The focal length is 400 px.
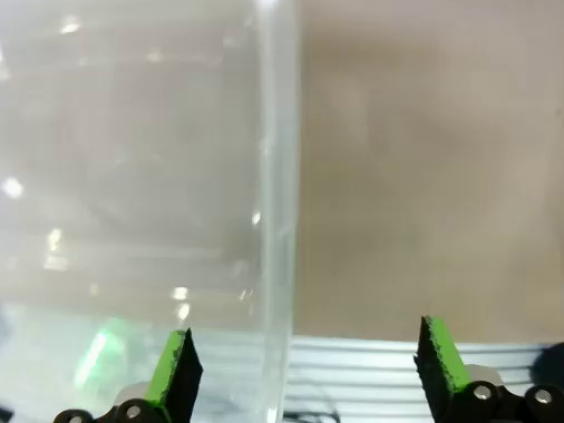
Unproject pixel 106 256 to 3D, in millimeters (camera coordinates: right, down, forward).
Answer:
(-113, 28, 242)

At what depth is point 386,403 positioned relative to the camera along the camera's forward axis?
1.515 ft

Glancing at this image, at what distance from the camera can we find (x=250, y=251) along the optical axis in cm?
22.5

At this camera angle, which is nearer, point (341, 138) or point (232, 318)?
point (341, 138)

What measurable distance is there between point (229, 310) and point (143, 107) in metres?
0.13

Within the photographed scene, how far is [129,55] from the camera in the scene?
189mm

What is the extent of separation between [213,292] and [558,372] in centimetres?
42.4

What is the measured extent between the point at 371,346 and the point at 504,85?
335mm

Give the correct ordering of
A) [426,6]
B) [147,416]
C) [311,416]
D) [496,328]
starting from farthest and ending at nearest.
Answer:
[311,416]
[496,328]
[426,6]
[147,416]

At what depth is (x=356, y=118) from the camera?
18.8 centimetres

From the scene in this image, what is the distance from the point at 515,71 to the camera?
0.17 metres

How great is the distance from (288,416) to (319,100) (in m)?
0.45

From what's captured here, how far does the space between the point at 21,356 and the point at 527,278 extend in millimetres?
491

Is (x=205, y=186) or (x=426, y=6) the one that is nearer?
(x=426, y=6)

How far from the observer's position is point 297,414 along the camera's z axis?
48.7 centimetres

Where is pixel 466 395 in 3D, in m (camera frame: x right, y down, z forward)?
(0.047, 0.047, 0.088)

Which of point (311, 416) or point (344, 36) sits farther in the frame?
point (311, 416)

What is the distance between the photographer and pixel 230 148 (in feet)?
0.67

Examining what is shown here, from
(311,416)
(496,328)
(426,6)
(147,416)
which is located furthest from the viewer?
(311,416)

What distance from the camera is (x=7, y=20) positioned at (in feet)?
0.61

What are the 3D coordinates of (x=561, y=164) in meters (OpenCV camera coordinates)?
(0.148, -0.028, 0.178)

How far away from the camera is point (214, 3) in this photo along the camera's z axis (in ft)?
0.57

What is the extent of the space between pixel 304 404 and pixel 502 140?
16.52 inches
